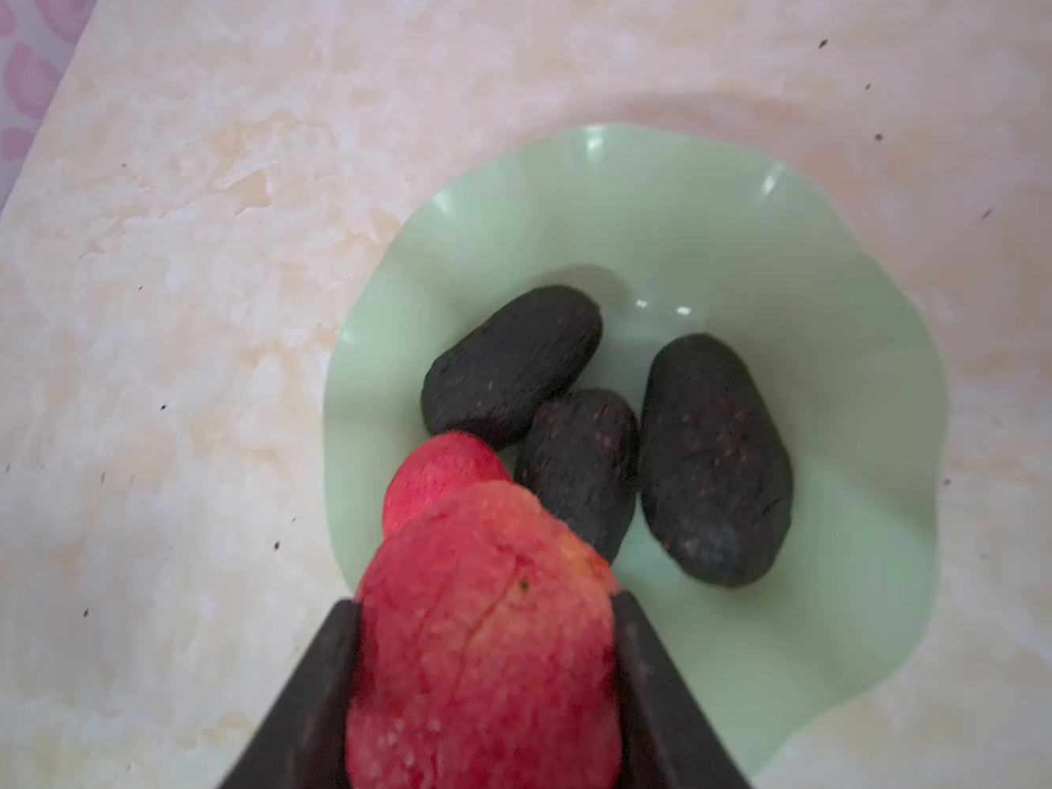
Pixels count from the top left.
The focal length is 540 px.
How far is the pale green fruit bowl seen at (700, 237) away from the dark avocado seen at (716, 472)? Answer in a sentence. It comes to 9.1 centimeters.
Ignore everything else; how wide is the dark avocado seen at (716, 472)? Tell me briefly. Somewhere near 5.2 centimeters.
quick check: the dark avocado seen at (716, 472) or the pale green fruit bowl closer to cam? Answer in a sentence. It looks like the dark avocado is nearer.
